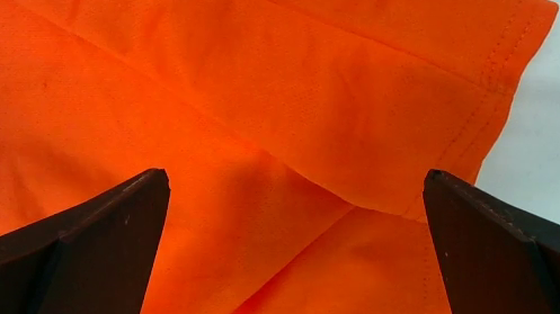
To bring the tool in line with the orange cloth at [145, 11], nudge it left.
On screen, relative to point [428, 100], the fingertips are lower.
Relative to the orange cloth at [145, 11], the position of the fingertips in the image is lower.
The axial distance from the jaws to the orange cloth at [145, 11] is 8 centimeters.
